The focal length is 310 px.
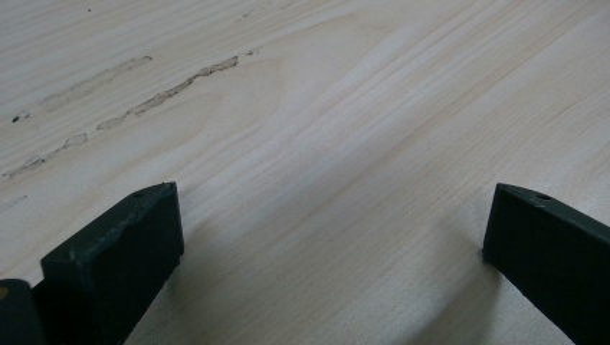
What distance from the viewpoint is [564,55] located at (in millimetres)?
144

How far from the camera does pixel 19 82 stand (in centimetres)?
13.1

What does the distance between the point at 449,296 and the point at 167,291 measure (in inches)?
3.53

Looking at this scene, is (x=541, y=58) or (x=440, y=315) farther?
(x=541, y=58)

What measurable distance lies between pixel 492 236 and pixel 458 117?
0.058 m

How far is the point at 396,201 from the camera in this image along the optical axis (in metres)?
0.112

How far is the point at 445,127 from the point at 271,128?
2.76 inches

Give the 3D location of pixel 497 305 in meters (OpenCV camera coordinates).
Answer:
(0.061, 0.042, 0.098)

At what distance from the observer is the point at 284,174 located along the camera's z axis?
115 millimetres

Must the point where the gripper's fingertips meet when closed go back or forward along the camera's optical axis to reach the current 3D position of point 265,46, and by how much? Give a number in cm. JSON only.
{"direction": "forward", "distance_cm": 2.8}

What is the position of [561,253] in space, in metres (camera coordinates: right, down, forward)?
(0.054, 0.017, 0.065)

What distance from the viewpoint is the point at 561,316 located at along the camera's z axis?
6.6cm

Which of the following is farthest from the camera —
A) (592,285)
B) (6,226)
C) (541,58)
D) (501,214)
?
(541,58)

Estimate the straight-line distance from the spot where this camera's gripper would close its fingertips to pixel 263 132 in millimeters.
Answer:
36

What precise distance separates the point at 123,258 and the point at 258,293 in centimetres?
4.6

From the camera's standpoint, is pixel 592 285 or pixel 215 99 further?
pixel 215 99

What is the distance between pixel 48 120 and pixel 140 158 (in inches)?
1.72

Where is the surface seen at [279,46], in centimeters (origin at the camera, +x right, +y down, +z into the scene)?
(-1.2, -5.7, 14.2)

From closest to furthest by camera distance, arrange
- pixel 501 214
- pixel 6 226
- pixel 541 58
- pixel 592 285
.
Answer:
pixel 592 285 < pixel 501 214 < pixel 6 226 < pixel 541 58

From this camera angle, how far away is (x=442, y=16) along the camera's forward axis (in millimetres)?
153

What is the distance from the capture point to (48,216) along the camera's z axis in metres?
0.107

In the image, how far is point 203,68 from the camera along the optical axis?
13.6 cm

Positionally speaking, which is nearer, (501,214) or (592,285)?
(592,285)

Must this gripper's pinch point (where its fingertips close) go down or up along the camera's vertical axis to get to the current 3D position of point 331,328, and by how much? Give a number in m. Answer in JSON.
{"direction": "down", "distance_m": 0.040}

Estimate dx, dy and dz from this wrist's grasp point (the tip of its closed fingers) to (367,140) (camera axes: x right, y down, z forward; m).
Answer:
(0.015, -0.020, 0.009)

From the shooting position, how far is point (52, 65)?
135 millimetres

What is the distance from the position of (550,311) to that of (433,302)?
0.113 feet
